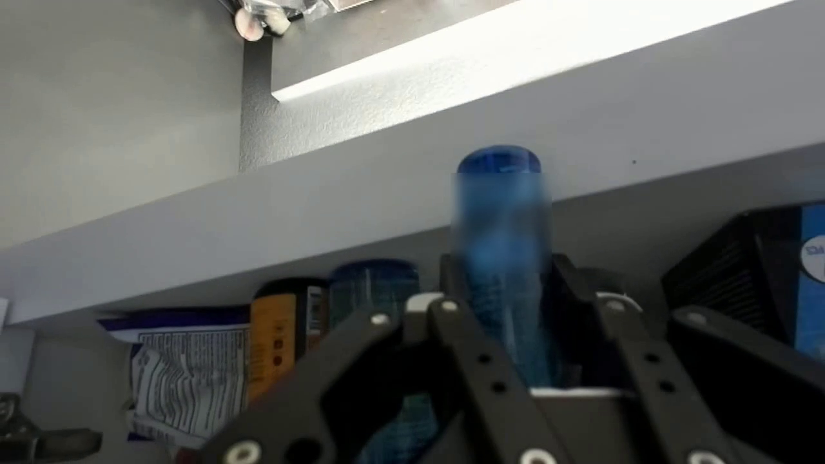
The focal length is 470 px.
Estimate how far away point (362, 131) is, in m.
0.627
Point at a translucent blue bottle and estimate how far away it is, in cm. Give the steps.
Pixel: (503, 220)
Endpoints: (467, 269), (543, 264)
Size in pixels = sqrt((543 - 467)**2 + (269 - 264)**2) = 76 px
Actual size ~ 2.4 cm
Depth = focal length * actual size / size in pixels = 470 * 2.4 / 76 = 14.8 cm
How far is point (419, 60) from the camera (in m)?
0.629
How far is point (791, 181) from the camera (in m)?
0.180
